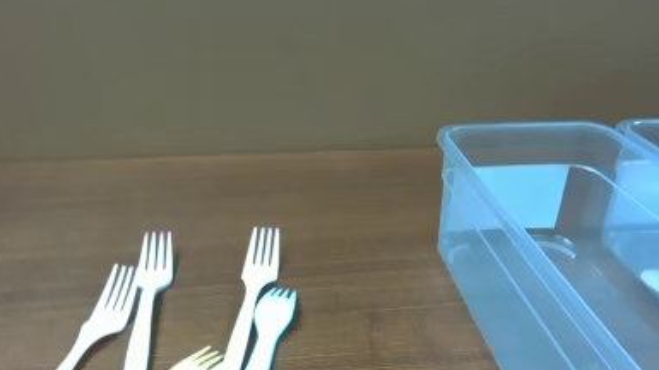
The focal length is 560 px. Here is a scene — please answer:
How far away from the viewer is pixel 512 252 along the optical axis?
30.6 cm

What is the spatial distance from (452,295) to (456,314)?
0.066ft

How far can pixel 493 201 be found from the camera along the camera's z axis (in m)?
0.329

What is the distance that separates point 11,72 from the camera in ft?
1.790

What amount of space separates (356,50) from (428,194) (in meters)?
0.167

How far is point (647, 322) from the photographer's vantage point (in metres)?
0.381

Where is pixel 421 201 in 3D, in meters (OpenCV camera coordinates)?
(0.084, 0.016, 0.529)

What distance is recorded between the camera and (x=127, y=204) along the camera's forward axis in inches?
20.03

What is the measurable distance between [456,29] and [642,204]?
265 millimetres

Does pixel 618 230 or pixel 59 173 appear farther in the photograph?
pixel 59 173

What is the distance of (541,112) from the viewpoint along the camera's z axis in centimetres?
64.6

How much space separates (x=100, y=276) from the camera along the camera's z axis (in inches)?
16.09

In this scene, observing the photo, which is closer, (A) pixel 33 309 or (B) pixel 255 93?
(A) pixel 33 309

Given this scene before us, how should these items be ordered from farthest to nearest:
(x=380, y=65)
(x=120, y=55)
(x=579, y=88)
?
(x=579, y=88) > (x=380, y=65) > (x=120, y=55)

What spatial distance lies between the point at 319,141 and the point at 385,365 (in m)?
0.332

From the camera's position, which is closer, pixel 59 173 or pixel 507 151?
pixel 507 151

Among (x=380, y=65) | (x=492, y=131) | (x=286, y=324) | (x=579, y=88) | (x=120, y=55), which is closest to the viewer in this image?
(x=286, y=324)

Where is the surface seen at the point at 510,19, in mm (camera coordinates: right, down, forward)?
(182, -167, 592)

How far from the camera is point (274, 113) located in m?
0.604

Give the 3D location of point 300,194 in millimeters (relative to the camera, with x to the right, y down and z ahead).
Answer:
(-29, 10, 534)

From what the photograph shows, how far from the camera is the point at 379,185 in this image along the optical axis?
0.556 metres

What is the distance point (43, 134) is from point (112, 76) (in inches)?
4.09

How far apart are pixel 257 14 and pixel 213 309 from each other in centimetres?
30.9
